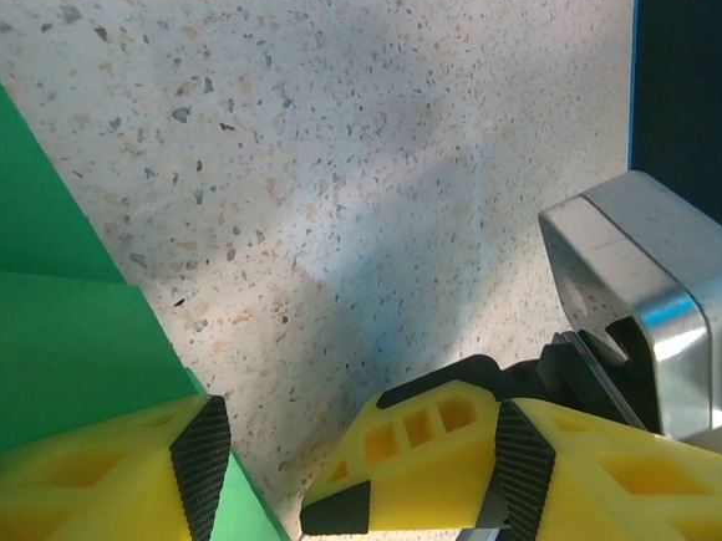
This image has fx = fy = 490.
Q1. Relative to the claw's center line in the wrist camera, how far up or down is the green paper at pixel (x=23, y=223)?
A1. up by 1.6 inches

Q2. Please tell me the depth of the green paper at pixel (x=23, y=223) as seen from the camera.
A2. 3.1 inches

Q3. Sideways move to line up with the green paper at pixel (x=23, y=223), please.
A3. left by 2.2 inches

